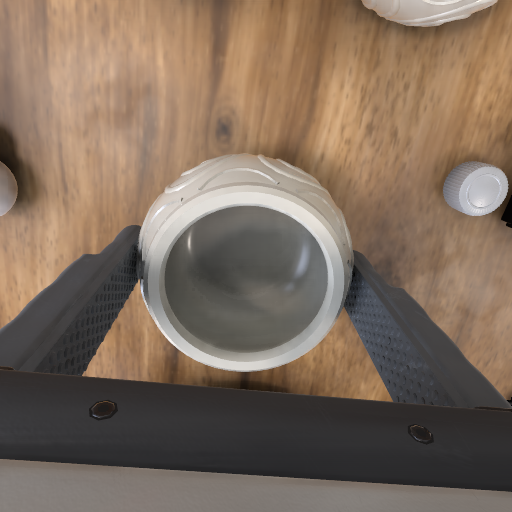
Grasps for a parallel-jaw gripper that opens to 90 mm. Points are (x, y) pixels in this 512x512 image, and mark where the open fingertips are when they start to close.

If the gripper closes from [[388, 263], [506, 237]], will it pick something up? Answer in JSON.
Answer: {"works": false, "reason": "misses"}

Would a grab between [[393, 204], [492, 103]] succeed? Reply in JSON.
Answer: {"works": false, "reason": "misses"}

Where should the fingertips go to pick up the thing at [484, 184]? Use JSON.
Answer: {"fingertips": [[450, 226], [491, 144]]}

